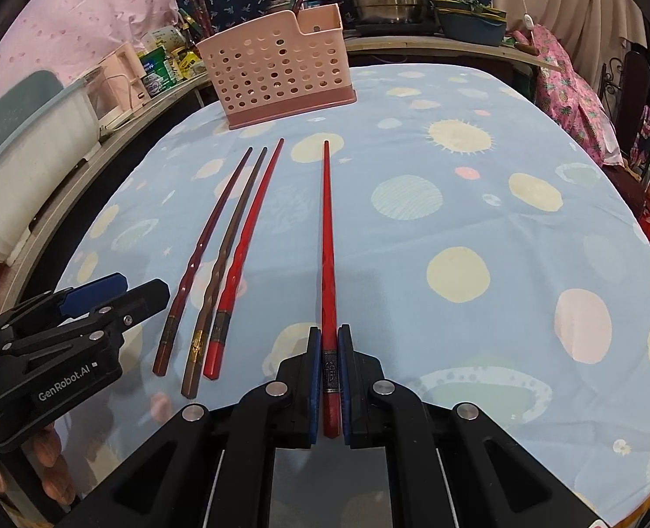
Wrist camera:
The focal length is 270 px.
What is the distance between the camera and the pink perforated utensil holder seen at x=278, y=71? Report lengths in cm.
Somewhere near 27.4 cm.
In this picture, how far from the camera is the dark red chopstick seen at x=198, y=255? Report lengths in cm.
18.6 cm or so.
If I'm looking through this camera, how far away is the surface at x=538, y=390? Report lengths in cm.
I'd say 8.6 cm.
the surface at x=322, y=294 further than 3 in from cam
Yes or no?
yes
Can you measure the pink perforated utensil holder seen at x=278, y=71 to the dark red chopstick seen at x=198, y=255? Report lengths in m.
Somewhere around 0.252 m.
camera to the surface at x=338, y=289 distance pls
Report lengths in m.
About 0.145 m from the camera.
